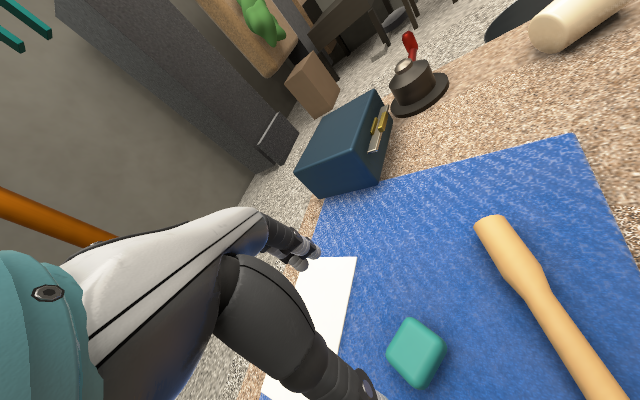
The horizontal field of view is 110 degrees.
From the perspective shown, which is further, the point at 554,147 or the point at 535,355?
the point at 554,147

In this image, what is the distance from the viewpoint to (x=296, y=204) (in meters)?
1.584

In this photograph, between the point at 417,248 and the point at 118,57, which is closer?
the point at 417,248

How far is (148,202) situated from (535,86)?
89.34 inches

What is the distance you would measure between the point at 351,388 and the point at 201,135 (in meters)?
2.535

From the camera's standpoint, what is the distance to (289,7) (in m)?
2.386

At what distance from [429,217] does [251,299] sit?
13.85 inches

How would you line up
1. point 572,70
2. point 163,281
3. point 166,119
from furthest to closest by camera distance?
point 166,119 → point 572,70 → point 163,281

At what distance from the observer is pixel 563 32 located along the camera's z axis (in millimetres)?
366

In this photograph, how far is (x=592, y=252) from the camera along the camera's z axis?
0.227 metres

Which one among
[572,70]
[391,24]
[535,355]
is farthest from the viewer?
[391,24]

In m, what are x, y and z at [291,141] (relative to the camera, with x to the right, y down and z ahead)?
(-0.292, -0.599, 2.310)

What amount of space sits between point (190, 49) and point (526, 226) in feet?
7.586

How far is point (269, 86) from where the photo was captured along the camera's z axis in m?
2.994

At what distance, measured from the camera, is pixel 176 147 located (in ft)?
6.684

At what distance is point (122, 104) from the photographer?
71.03 inches

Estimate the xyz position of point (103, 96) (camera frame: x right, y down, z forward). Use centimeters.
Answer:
(-165.7, -79.2, 172.7)

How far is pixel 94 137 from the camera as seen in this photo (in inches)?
64.90

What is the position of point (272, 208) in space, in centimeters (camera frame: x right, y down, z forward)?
(-37.8, 6.8, 179.5)

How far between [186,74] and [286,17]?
128.9cm

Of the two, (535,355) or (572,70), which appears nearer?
(535,355)

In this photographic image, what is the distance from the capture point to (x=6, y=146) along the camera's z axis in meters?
1.355

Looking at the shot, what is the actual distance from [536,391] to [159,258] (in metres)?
0.314
